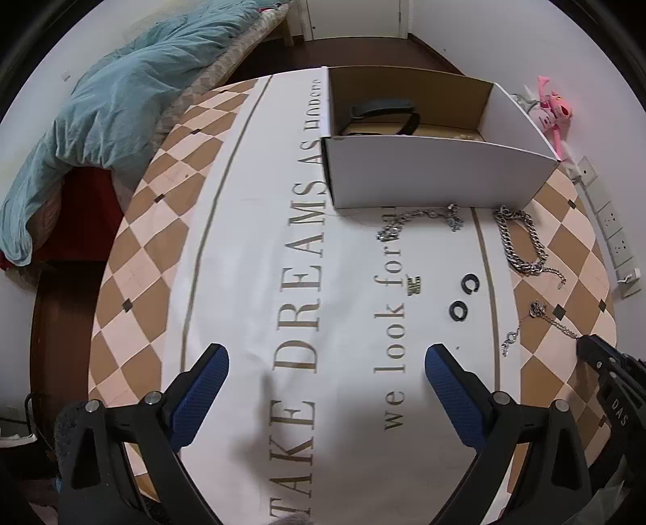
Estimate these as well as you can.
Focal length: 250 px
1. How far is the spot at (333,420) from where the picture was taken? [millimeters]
Around 134 mm
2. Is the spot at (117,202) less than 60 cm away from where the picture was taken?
Yes
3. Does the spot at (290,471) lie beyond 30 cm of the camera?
No
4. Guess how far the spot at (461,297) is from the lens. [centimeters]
Around 15.3 cm
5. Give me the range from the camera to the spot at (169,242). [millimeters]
Around 197 mm
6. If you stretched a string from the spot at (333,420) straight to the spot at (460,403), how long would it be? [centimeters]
Around 8.7 cm
